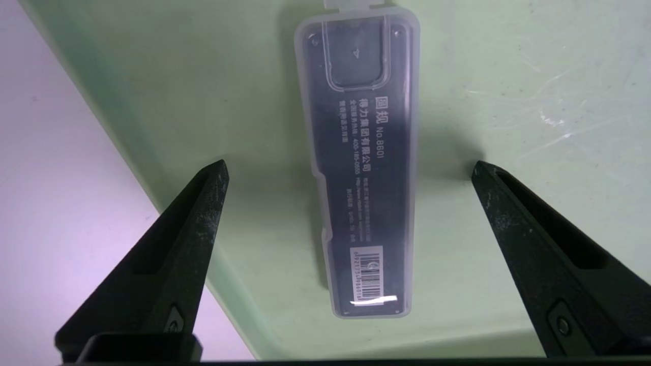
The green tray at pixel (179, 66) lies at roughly 11.4 centimetres from the camera.
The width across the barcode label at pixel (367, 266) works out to 1.3 centimetres.
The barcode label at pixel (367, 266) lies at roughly 13.5 centimetres from the camera.
